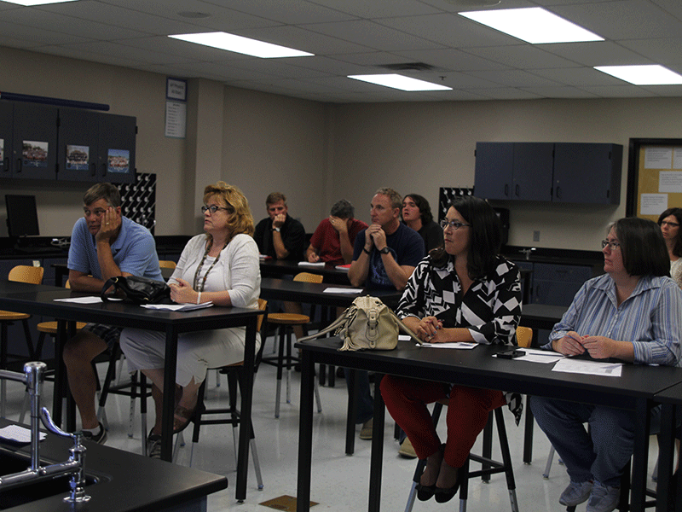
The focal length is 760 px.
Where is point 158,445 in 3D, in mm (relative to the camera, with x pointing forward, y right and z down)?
(3566, -851, 879)

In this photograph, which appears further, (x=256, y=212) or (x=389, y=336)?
(x=256, y=212)

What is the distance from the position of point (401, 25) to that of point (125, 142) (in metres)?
3.25

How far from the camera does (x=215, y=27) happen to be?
5.63m

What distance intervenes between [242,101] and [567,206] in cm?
389

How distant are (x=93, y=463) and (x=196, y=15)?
13.9 ft

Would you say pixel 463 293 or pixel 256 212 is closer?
pixel 463 293

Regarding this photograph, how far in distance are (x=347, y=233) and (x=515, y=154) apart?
9.12 ft

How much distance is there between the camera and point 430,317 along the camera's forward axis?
314 cm

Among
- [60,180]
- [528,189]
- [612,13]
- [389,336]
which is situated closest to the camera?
[389,336]

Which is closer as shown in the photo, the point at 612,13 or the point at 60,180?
the point at 612,13

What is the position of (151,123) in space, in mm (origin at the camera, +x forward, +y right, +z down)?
(7925, -1961, -1371)

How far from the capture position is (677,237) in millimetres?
4902

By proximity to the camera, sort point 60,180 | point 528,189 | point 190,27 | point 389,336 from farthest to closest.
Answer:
1. point 528,189
2. point 60,180
3. point 190,27
4. point 389,336

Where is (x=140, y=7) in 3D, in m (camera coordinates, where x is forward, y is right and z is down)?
(5.10, -1.33, -1.65)

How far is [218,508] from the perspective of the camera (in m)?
3.38

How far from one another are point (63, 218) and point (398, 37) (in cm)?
366

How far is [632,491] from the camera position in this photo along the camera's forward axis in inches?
89.9

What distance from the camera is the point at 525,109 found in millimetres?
8646

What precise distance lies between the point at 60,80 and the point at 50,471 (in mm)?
6311

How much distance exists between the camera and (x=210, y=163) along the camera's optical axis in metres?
8.36

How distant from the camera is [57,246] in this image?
684 cm

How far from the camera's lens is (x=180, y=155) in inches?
326
